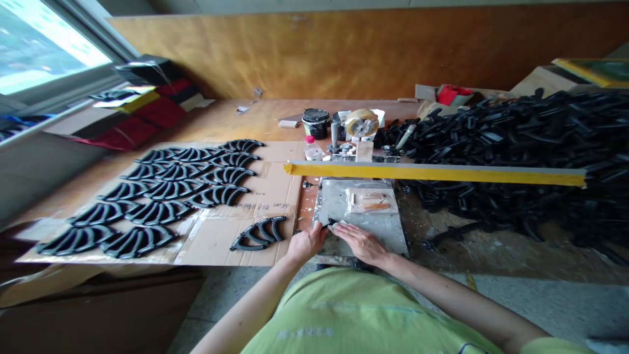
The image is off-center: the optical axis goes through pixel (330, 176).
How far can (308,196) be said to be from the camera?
1.980ft

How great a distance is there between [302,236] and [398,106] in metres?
1.149

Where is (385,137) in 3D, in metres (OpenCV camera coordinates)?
(0.256, -0.243, 0.715)

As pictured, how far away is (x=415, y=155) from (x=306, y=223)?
588 millimetres

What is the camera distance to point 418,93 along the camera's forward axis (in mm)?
758

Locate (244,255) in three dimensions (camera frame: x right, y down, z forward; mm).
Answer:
(-260, 319, 463)

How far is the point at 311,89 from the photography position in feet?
3.417

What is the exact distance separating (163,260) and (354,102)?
4.516 feet

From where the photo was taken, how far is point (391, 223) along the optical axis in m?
0.457

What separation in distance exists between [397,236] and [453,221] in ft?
0.858

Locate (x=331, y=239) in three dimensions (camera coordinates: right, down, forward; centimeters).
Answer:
(0.1, 23.8, 43.4)

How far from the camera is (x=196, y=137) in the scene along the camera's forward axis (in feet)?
2.866

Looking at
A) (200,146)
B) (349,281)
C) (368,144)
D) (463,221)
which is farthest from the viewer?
(200,146)

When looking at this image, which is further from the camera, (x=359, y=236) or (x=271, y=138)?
(x=271, y=138)

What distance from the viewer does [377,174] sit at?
147 mm

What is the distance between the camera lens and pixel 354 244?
1.180 feet

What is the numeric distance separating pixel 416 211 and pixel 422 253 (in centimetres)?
16.5

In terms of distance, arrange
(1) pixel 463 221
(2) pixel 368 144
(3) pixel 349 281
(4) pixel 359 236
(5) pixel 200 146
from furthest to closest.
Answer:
1. (5) pixel 200 146
2. (1) pixel 463 221
3. (2) pixel 368 144
4. (4) pixel 359 236
5. (3) pixel 349 281

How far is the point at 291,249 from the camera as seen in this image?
36.6 cm

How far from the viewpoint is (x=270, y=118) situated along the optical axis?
3.224 ft

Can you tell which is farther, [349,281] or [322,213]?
[322,213]

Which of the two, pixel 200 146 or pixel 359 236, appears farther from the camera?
pixel 200 146

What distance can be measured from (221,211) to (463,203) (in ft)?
2.766
